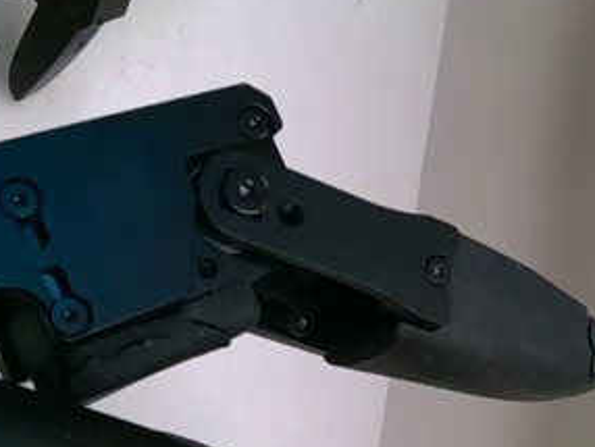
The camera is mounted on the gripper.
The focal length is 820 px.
- If I'm looking through this camera, how far away is the spot at (329, 67)? Round it.
- 57 centimeters
- Which is farther out, the spot at (98, 188) or the spot at (317, 142)?
- the spot at (317, 142)
- Tell me the distance from the viewpoint to the spot at (207, 233). Round it.
- 9 centimeters
- What's the distance to the spot at (186, 90) from the camera position? Round it.
- 40 centimeters
- Tell me if the spot at (442, 441) is nearer to the camera than 86 centimeters. Return a boolean.
- true
- Give me the depth of the spot at (5, 248). Round it.
- 8 centimeters
- Distance, the spot at (329, 67) to the spot at (5, 248)? Round it.
- 50 centimeters
- Tell me the distance between the spot at (207, 233) and the spot at (186, 90). Round it.
- 31 centimeters
